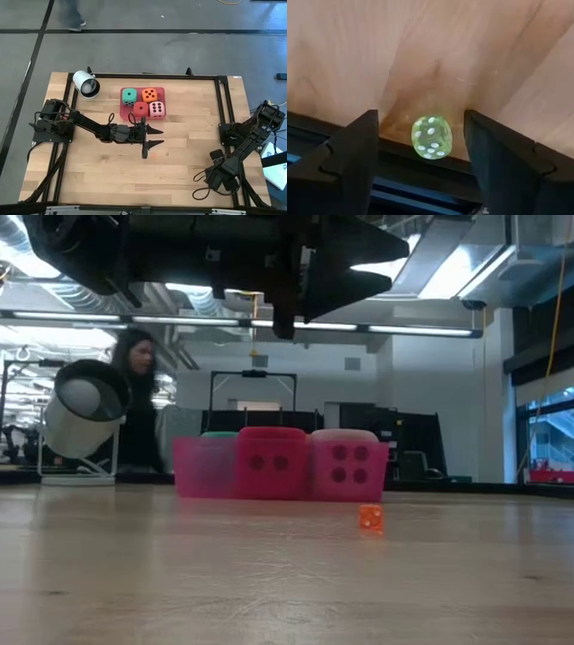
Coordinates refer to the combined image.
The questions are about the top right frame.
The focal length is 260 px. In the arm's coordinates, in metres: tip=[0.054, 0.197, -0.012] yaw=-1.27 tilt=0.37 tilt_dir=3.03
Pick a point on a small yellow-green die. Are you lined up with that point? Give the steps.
Small yellow-green die: pixel (430, 137)
Spot straight below the gripper: (425, 120)
Error right in the picture ≈ 0.002 m
Error up in the picture ≈ -0.003 m
Picture right, in the arm's axes = (cos(yaw), sin(yaw)) = (cos(-1.27), sin(-1.27)) = (0.296, -0.955)
Picture up, in the arm's axes = (-sin(yaw), cos(yaw)) = (0.955, 0.296)
Move = error right × picture right + error up × picture up = 0.002 × (0.296, -0.955) + (-0.003) × (0.955, 0.296) = (-0.002, -0.003) m
Goal = tip + move = (0.054, 0.197) + (-0.002, -0.003) = (0.052, 0.194) m
Length of the move = √((-0.002)² + (-0.003)²) = 0.004 m
Lined up (within 0.02 m)? 0.004 < 0.02, so yes
